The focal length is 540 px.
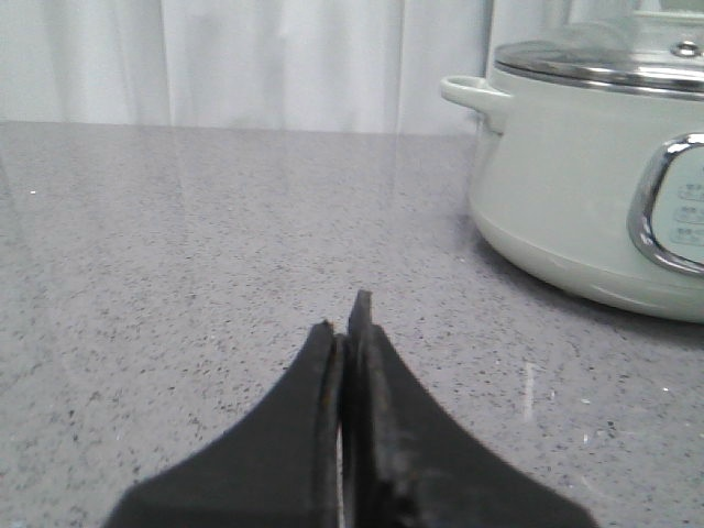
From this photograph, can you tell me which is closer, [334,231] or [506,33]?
[334,231]

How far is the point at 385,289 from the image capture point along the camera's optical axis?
34.9cm

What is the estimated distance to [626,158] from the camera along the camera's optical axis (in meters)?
0.280

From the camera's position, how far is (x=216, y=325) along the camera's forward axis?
0.305 meters

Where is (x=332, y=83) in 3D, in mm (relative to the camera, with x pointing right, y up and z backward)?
(-28, 214, -738)

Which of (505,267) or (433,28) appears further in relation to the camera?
(433,28)

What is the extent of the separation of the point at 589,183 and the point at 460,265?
0.377 ft

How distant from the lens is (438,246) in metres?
0.414

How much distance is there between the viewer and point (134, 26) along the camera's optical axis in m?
0.698

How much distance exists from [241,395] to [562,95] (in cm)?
23.0

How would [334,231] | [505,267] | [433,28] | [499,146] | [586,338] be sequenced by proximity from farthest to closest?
[433,28] > [334,231] > [505,267] > [499,146] > [586,338]

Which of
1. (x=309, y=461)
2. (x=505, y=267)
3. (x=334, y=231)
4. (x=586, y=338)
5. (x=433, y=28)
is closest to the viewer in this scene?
(x=309, y=461)

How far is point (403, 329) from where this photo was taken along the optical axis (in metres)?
0.306

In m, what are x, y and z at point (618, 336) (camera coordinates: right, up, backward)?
(0.150, -0.054, -0.307)

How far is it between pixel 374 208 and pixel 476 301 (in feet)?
0.577

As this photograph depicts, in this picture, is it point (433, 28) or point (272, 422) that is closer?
point (272, 422)

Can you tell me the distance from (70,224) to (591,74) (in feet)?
1.264

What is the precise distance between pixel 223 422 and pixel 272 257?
0.167m

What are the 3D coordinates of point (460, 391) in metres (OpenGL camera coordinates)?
(0.051, -0.073, -0.259)

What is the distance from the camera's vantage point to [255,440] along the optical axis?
2.82 inches

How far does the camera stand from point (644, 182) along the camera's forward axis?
0.905 ft

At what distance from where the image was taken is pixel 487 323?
31.4cm

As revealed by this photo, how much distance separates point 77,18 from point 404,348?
65.1 centimetres
